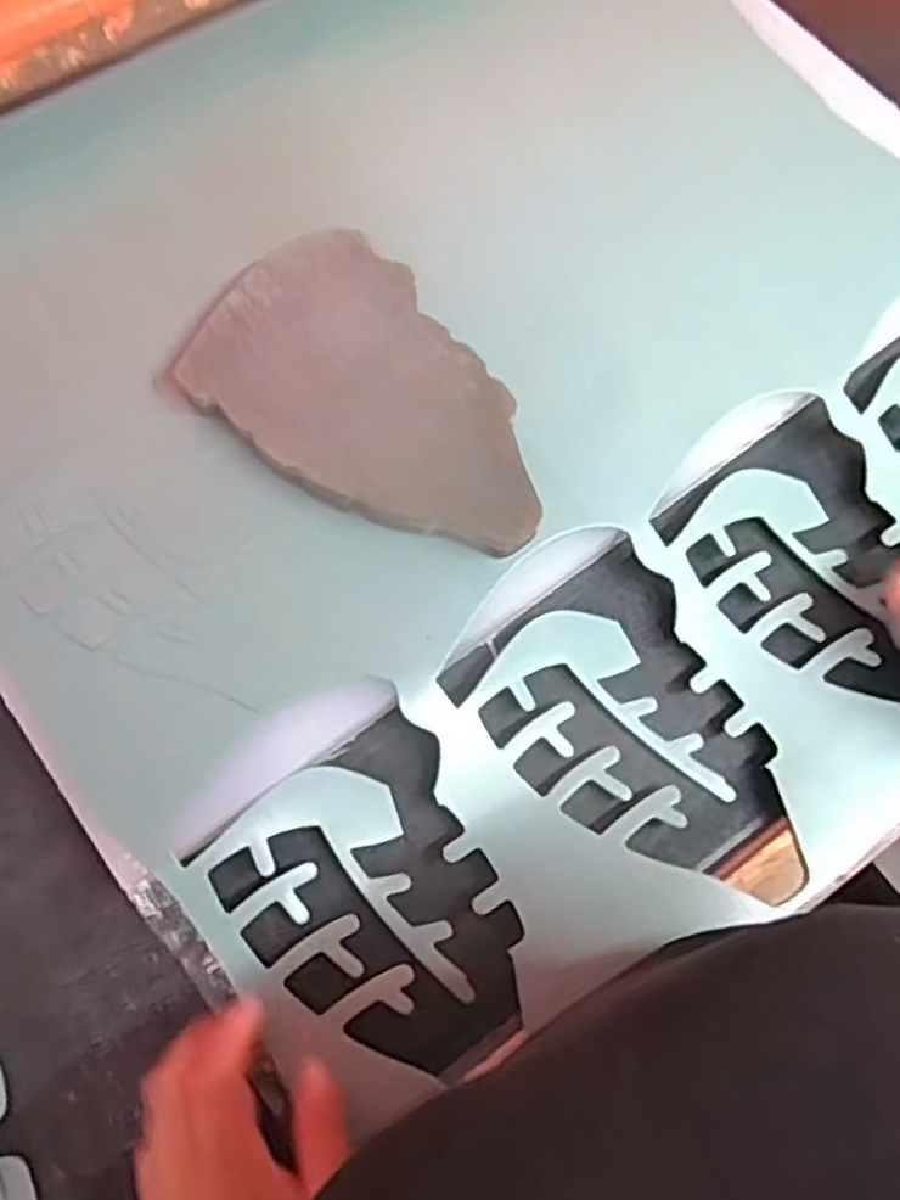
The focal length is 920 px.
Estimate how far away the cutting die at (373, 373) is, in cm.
45.9
